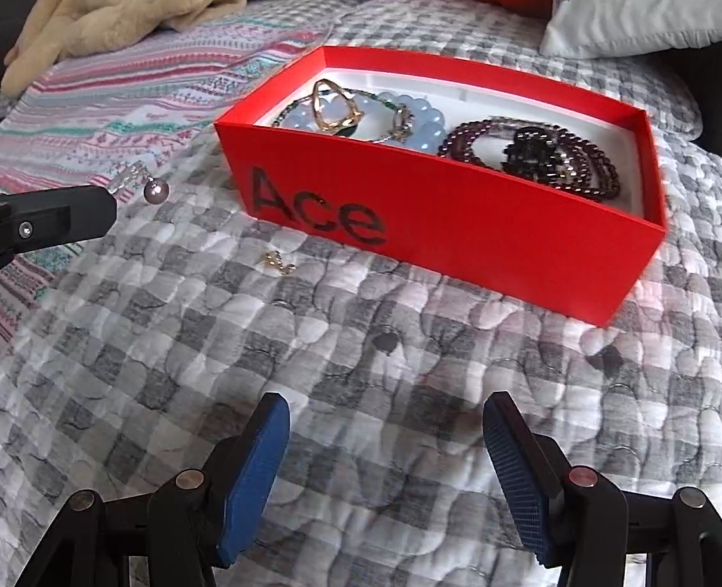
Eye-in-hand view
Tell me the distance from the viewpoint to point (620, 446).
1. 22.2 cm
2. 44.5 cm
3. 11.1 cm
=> 3
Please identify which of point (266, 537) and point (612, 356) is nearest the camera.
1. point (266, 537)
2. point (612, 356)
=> 1
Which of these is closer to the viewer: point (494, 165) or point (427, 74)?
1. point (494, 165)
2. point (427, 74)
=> 1
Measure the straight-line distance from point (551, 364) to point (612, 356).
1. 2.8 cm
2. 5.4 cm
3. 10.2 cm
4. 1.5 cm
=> 1
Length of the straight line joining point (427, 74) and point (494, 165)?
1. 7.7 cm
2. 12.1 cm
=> 1
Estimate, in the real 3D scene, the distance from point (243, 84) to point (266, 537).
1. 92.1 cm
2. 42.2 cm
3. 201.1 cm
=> 2
